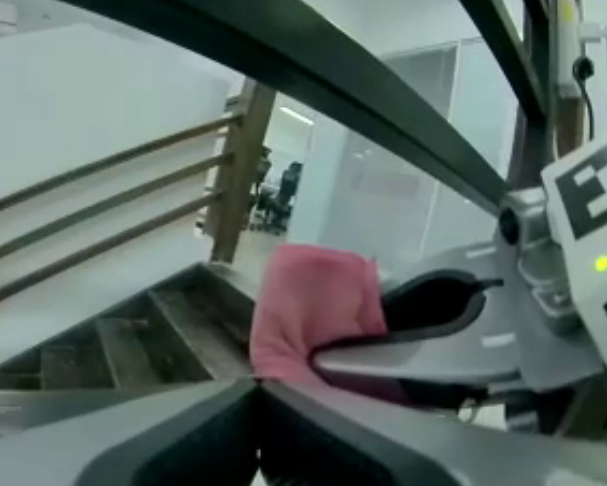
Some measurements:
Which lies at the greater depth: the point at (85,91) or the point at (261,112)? point at (261,112)
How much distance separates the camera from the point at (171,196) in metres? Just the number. 1.42
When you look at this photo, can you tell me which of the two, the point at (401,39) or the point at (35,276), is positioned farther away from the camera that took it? point at (401,39)
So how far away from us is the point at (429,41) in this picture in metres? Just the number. 2.75
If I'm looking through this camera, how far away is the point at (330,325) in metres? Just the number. 0.16
